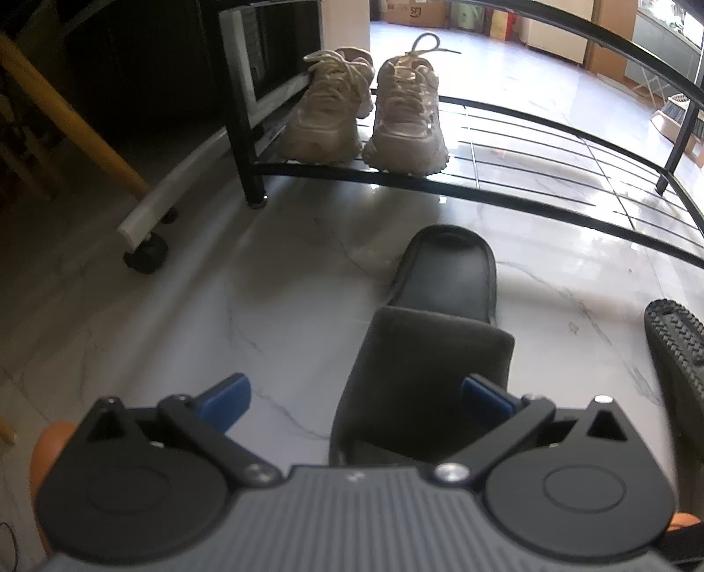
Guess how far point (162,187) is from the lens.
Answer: 11.1 inches.
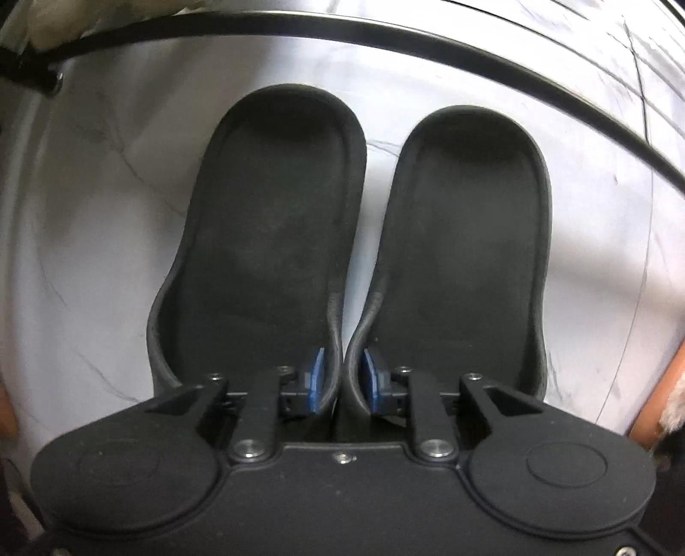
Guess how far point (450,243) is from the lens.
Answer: 6.1 inches.
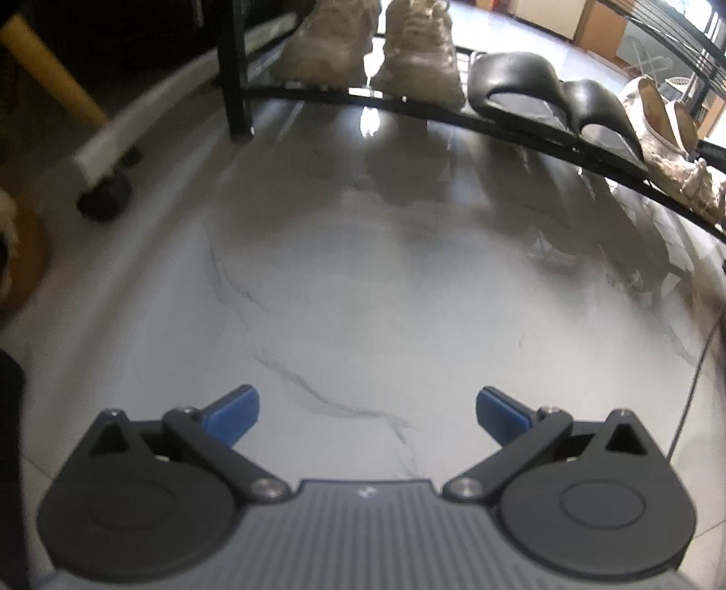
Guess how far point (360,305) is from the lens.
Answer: 7.5 inches.
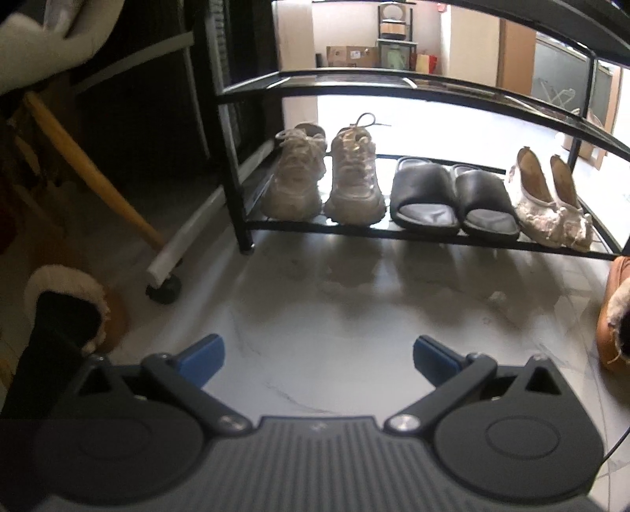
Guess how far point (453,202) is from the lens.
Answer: 15.2 inches.
